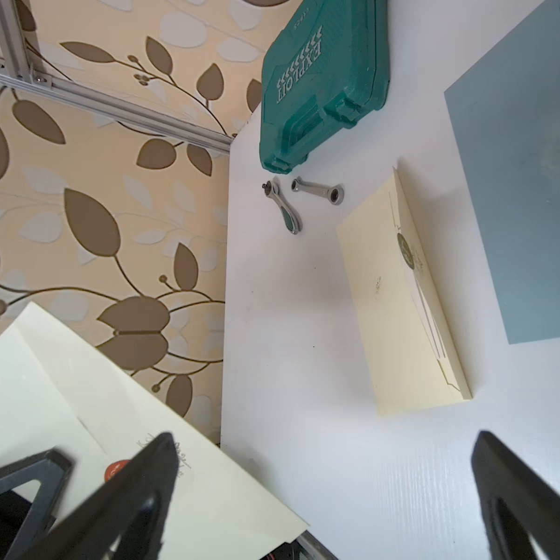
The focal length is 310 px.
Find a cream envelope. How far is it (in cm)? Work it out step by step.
Pixel: (417, 374)
Edge pixels: (359, 206), (426, 407)
Size in the image = √((426 - 359)² + (407 - 206)²) = 212 px
True size ≈ 21.4 cm
Distance = focal length × true size / size in the image = 310 × 21.4 / 212 = 31.3 cm
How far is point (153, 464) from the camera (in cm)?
8.5
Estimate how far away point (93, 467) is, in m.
0.201
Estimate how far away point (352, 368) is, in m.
0.368
